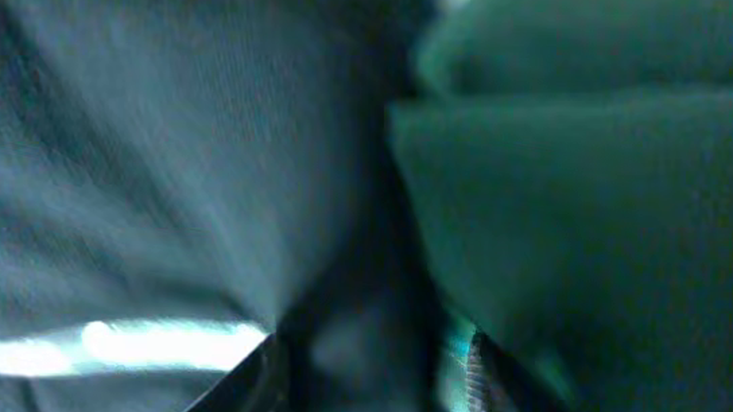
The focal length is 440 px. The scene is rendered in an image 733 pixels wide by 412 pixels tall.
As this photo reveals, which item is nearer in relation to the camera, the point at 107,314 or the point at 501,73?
the point at 501,73

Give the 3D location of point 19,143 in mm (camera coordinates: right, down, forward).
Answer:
(-97, -18, 125)

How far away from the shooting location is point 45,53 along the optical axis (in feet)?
0.368

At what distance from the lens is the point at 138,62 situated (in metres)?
0.103

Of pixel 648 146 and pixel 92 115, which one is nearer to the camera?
pixel 648 146

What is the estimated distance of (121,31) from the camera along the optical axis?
102 mm

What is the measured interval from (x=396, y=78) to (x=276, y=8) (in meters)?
0.028

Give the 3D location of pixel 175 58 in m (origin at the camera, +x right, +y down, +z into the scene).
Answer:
(-0.043, -0.033, 0.099)

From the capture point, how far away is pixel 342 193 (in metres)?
0.098

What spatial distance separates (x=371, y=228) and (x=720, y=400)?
0.250 feet

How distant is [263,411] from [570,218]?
6.4cm

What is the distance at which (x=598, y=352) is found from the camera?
0.085 m

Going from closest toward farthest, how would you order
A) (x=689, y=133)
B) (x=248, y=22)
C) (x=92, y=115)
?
1. (x=689, y=133)
2. (x=248, y=22)
3. (x=92, y=115)

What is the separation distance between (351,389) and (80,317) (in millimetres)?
90

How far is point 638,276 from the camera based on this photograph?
0.258 ft

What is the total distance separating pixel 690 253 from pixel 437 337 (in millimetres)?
57

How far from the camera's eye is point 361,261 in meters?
0.101

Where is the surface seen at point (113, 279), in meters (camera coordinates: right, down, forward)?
(-0.074, 0.021, 0.129)

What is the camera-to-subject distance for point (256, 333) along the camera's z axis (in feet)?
0.378

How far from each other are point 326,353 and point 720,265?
82mm

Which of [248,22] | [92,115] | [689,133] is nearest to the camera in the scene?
[689,133]

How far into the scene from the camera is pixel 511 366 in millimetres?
79

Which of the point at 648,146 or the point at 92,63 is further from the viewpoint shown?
the point at 92,63
